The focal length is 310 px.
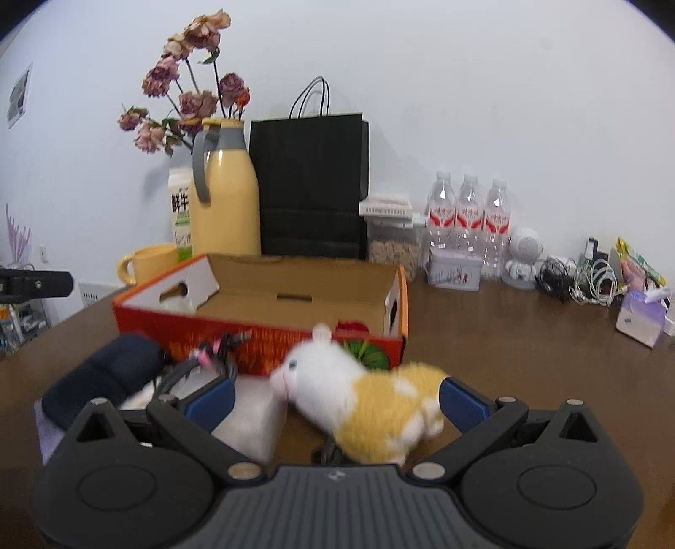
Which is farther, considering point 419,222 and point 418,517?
point 419,222

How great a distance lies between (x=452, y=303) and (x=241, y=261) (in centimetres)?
36.3

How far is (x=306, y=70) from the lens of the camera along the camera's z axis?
59.5cm

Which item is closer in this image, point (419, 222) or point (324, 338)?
point (324, 338)

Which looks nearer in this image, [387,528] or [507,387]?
[387,528]

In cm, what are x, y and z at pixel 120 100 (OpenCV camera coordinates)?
(-73.8, -69.5, 69.8)

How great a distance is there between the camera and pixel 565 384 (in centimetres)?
29.5

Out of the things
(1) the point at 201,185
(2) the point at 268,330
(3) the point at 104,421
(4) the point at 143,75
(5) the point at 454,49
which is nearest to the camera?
(3) the point at 104,421

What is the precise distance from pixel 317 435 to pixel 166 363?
0.177 metres

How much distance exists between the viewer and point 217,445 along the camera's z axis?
64mm

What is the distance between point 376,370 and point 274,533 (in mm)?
232

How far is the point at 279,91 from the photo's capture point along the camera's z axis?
0.628 m

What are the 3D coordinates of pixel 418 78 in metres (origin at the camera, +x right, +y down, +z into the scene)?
(0.180, -0.509, 0.555)

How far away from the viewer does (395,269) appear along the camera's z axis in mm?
458

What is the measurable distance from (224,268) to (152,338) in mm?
227

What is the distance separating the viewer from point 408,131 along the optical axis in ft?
2.009

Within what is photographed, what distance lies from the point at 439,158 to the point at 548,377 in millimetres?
518

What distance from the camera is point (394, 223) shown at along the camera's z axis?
22.10 inches

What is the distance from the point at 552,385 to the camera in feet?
0.970

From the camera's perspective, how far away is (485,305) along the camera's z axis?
1.695ft

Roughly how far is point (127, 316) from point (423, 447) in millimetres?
331

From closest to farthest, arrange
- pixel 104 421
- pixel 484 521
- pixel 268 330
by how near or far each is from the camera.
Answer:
pixel 484 521 → pixel 104 421 → pixel 268 330

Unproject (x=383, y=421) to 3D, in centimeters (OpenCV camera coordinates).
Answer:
(2.8, 7.0, 17.9)
